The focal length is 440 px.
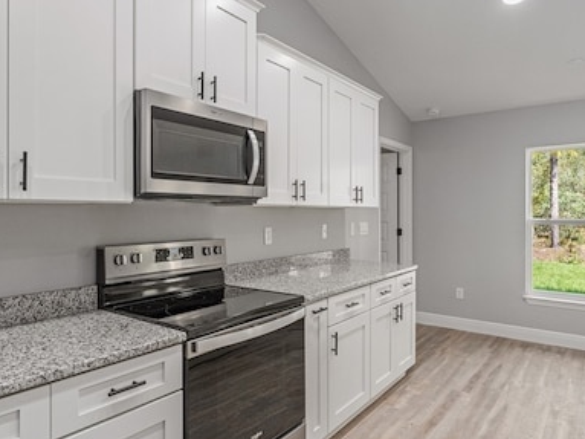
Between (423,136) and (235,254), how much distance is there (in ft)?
11.1

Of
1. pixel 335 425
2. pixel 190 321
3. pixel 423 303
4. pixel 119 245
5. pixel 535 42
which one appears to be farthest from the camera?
pixel 423 303

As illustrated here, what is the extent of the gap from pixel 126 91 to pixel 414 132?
4232mm

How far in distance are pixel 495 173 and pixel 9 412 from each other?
4.81 meters

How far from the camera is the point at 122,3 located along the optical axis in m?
1.71

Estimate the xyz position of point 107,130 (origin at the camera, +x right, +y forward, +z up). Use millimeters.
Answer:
(-719, 1665, 344)

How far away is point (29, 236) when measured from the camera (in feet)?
5.73

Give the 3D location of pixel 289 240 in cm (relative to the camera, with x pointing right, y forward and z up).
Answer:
(-3, 328, -16)

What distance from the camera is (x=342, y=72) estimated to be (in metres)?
3.93

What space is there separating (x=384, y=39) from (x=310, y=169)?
1.66m

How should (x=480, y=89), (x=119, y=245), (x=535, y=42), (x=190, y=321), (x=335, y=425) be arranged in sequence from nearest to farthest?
(x=190, y=321), (x=119, y=245), (x=335, y=425), (x=535, y=42), (x=480, y=89)

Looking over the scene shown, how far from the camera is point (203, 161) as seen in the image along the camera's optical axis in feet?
6.55

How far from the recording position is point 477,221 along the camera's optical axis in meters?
4.92

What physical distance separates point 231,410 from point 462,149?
4186 mm

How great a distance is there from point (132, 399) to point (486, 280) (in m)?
4.37

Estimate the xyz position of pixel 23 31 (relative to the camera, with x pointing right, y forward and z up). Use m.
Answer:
(-0.90, 1.42, 0.63)

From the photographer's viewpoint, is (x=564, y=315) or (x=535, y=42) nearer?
(x=535, y=42)

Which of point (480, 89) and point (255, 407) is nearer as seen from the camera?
point (255, 407)

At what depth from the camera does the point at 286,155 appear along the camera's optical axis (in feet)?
8.92

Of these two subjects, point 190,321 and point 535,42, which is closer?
point 190,321

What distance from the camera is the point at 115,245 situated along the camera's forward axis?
203cm

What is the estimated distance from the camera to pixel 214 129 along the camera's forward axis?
2.05 meters

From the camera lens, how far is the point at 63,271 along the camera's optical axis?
6.09 ft
